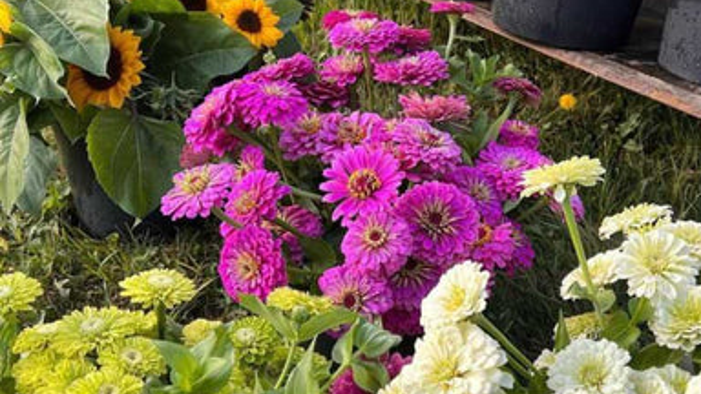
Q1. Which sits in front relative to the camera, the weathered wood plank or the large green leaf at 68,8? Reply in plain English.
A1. Going with the large green leaf.

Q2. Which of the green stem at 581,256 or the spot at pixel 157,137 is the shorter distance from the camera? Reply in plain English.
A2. That's the green stem at 581,256.

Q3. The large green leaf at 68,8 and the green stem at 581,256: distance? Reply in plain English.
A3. I'd say 0.73 m.

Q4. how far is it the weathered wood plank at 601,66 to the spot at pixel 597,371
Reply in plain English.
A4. roughly 0.82 m

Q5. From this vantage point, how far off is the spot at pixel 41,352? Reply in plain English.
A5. It's roughly 1.35 m from the lens.

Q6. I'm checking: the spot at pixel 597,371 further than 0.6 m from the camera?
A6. Yes

